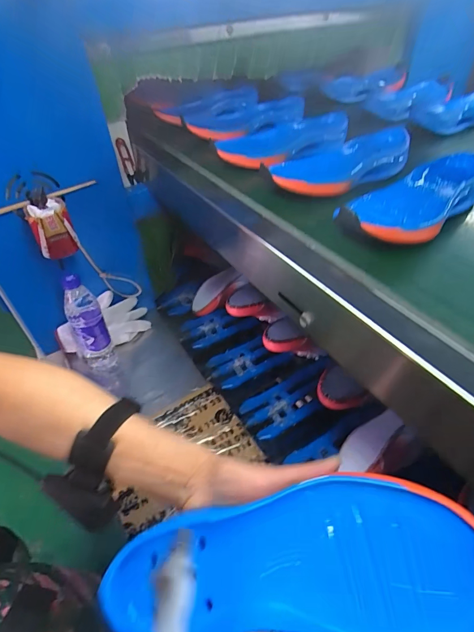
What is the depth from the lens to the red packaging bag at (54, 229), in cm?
63.3
